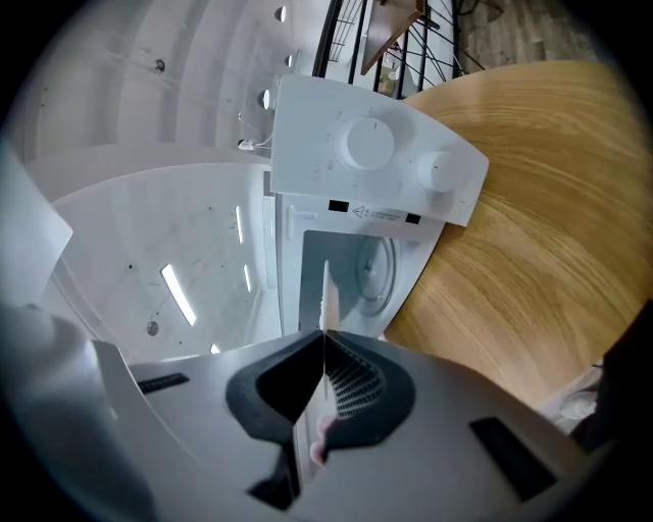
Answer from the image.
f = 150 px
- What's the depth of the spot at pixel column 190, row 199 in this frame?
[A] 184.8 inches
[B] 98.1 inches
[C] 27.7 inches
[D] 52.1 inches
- [B]
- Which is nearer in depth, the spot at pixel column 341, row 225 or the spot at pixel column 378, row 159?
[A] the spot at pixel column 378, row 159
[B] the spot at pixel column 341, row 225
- [A]
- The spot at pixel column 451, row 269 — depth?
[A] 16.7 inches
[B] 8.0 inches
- [B]
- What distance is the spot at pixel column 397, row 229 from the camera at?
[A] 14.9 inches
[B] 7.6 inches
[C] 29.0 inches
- [B]
